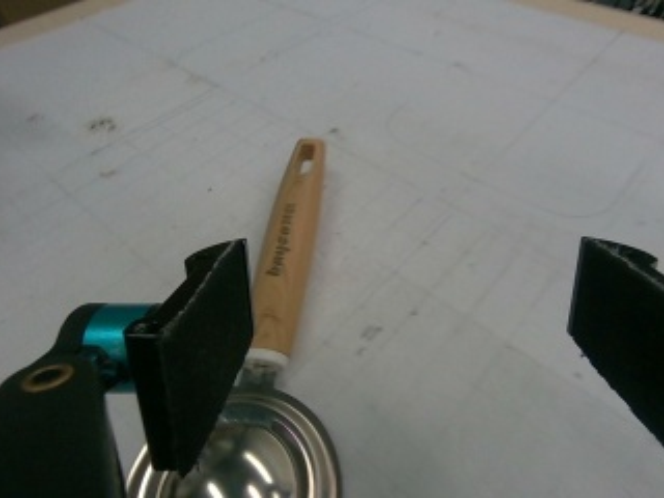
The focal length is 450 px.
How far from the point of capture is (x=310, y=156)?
0.242 meters

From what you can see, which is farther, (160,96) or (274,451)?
(160,96)

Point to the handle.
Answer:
[289, 250]

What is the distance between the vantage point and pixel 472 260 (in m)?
0.210

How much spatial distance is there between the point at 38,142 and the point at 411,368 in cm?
27.8

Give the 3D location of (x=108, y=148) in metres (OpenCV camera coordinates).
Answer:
(-0.139, -0.063, 0.292)

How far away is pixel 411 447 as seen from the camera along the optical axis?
158 mm

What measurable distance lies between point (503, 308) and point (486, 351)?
2.3cm

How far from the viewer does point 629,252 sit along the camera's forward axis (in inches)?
3.31

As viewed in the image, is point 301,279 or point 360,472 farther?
point 301,279

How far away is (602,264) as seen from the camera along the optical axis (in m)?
0.086

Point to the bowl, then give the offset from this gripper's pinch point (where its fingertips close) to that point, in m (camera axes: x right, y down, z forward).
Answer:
(247, 461), offset (-0.046, 0.068, 0.048)

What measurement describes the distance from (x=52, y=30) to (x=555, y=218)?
1.474ft

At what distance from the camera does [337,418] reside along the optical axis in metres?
0.168

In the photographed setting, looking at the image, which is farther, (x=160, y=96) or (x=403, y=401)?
(x=160, y=96)

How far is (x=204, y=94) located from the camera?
0.325 m

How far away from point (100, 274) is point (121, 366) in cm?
17.2

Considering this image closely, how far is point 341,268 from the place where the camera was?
8.41 inches

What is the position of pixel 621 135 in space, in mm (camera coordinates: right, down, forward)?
(176, -69, 260)
